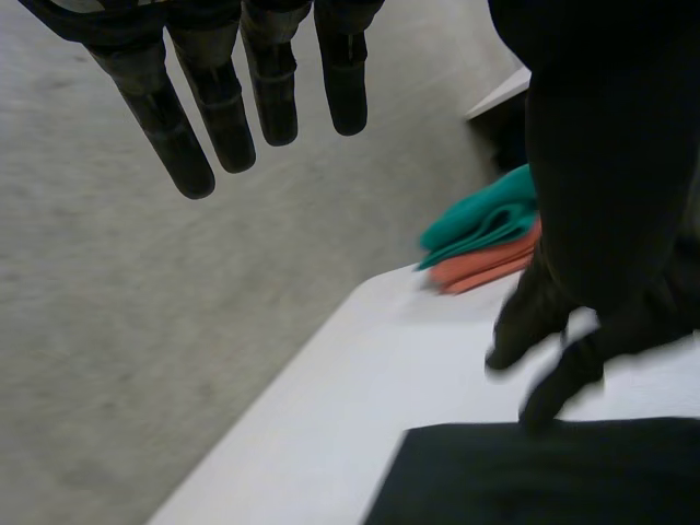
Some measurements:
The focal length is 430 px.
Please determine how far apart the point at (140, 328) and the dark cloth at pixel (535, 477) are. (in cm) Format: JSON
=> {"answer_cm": 53.8}
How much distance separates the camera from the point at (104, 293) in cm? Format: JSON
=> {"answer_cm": 59.3}
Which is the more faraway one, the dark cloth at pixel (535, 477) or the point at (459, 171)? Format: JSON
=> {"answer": "point at (459, 171)"}
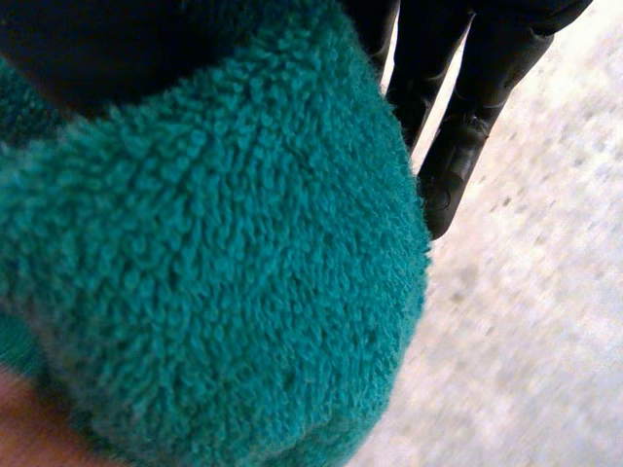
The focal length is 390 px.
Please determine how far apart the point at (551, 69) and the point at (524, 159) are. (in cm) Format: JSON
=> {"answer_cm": 14.3}
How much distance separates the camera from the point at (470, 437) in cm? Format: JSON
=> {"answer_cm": 43.7}
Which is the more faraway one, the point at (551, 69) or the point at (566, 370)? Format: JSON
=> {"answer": "point at (551, 69)"}
